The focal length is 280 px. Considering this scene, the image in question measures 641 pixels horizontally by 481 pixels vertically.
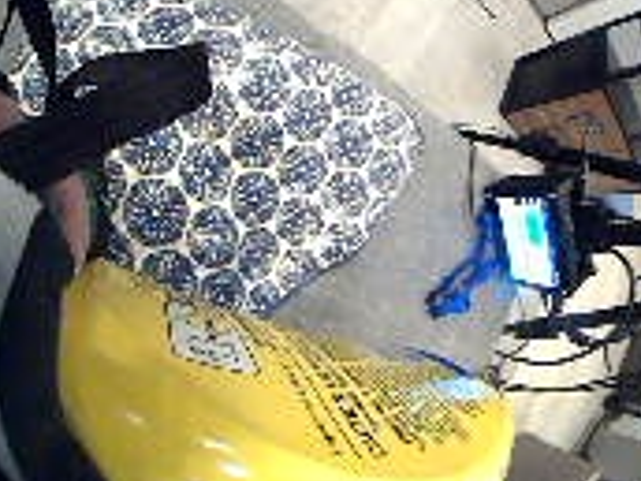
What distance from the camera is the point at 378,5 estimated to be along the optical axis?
0.750 m

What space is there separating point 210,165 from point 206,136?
19 mm

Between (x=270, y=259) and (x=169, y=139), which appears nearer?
(x=169, y=139)

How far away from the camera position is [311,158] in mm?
213

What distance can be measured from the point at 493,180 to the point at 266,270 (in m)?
0.278

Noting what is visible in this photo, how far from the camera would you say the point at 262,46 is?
0.168m

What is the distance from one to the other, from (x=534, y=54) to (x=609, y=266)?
1.866m

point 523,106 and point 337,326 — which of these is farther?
point 523,106

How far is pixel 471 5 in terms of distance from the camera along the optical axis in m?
0.846

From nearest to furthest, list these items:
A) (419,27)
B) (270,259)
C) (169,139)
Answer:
(169,139) → (270,259) → (419,27)

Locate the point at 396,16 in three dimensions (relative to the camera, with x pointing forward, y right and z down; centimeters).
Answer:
(77.5, 23.4, -79.8)

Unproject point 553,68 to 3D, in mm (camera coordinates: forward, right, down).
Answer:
(747, 954, -684)

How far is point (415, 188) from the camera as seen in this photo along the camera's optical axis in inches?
10.62

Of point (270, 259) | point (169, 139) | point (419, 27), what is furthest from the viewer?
point (419, 27)

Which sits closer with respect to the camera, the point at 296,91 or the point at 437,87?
the point at 296,91

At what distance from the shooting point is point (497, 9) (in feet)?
2.930

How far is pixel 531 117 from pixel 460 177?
1005 millimetres

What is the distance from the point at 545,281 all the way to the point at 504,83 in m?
1.186

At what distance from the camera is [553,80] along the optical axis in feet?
2.420

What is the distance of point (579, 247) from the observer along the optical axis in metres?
0.218

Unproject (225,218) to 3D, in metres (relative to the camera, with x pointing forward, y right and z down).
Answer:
(0.193, -0.064, -0.013)

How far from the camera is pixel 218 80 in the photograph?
6.33 inches

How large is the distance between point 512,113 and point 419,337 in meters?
1.127
